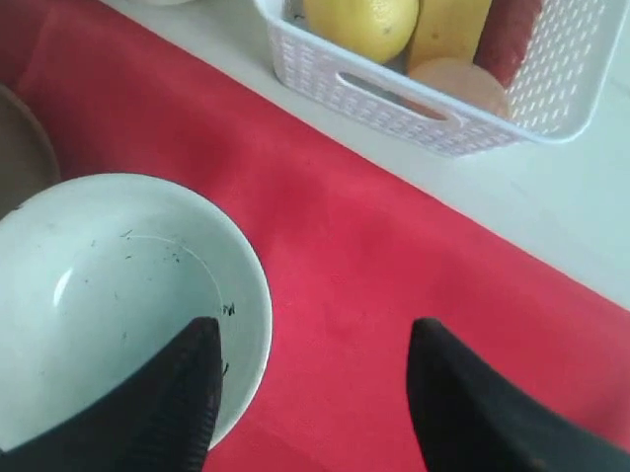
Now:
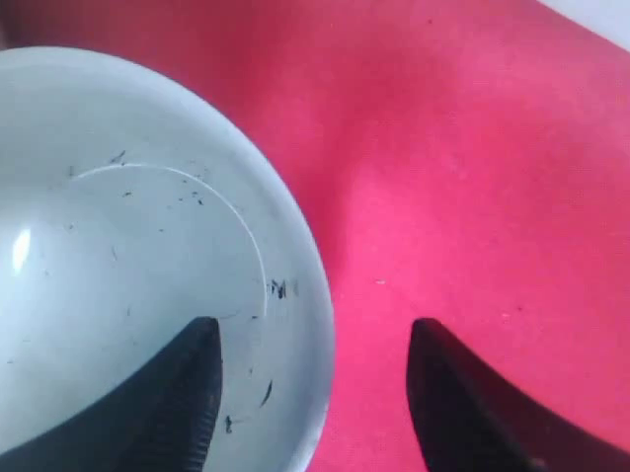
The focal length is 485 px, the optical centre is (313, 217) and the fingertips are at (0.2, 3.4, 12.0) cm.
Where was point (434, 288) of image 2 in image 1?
[318, 306]
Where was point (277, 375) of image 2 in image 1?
[230, 361]
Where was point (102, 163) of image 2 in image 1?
[114, 237]
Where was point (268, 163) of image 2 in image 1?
[237, 228]
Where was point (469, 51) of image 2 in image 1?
[330, 176]
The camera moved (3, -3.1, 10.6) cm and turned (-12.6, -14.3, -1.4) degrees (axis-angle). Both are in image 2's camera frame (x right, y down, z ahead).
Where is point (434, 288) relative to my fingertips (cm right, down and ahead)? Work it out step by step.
Match in image 1: (318, 306)
Lens distortion: small
With the camera's turn undone = (318, 306) rotated by (12.6, 14.3, 1.4) degrees = (440, 201)
Shift in y = 201 − 288 = -87 px
Pixels from centre = 201 − 217 = -16 px
Depth = (focal length × move down − pixels from centre × move ahead) / shift = (485 × (-3.1) − (-16) × 10.6) / (-87) = (-1503.5 − (-169.6)) / (-87) = -1333.9 / (-87) = 15.3 cm
Right of the camera = (x − centre x) × depth / focal length = (434 − 313) × 15.3 / 485 = 3.8 cm
Down from the camera = (y − centre y) × depth / focal length = (288 − 217) × 15.3 / 485 = 2.2 cm
From the fingertips = (right, down, depth) − fingertips = (3.8, 2.2, 15.3) − (0.2, 3.4, 12.0) = (3.6, -1.2, 3.3) cm
Would the fingertips close on that exact spot? no
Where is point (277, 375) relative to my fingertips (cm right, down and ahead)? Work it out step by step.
Match in image 1: (230, 361)
Lens distortion: small
With the camera's turn undone = (230, 361) rotated by (12.6, 14.3, 1.4) degrees = (351, 248)
Shift in y = 248 − 375 = -127 px
Pixels from centre = 248 − 217 = 31 px
Depth = (focal length × move down − pixels from centre × move ahead) / shift = (485 × (-3.1) − 31 × 10.6) / (-127) = (-1503.5 − 328.6) / (-127) = -1832.1 / (-127) = 14.4 cm
Right of the camera = (x − centre x) × depth / focal length = (277 − 313) × 14.4 / 485 = -1.1 cm
Down from the camera = (y − centre y) × depth / focal length = (375 − 217) × 14.4 / 485 = 4.7 cm
From the fingertips = (right, down, depth) − fingertips = (-1.1, 4.7, 14.4) − (0.2, 3.4, 12.0) = (-1.3, 1.3, 2.4) cm
Would the fingertips close on that exact spot? no
